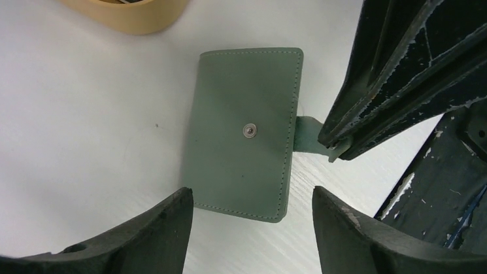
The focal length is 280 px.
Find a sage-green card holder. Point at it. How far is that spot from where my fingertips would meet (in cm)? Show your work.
Where the fingertips would meet: at (251, 193), depth ≈ 14.9 cm
Sage-green card holder: at (236, 165), depth ≈ 17.0 cm
Forward = object depth − fingertip depth = 17.0 − 14.9 = 2.1 cm
Right of the fingertips ≈ -1.0 cm
Down from the fingertips ≈ -1.4 cm
Total distance = √(forward² + right² + down²) = √(2.1² + (-1.0)² + (-1.4)²) = 2.7 cm
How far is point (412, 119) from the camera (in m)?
0.097
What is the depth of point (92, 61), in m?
0.194
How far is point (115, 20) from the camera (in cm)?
17.5
